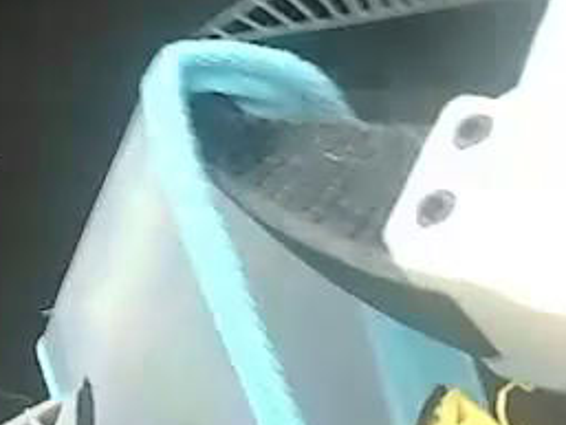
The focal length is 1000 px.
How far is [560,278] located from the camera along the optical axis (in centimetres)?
11.7

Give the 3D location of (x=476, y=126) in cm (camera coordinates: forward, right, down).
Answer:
(14.0, 2.6, -1.2)

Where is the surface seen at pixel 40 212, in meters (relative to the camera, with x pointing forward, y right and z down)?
(0.397, -0.098, 0.000)

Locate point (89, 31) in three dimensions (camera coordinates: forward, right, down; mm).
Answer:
(452, -88, -83)

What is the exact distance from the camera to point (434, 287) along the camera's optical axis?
133 millimetres

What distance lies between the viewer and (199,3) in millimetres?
474

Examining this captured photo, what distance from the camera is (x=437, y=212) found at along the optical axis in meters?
0.140

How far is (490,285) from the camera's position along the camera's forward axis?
123 millimetres

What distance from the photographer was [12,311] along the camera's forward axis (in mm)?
371

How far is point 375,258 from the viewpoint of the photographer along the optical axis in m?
0.140

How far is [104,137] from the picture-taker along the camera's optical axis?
1.387 ft

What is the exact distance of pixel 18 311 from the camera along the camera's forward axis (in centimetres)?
37.2
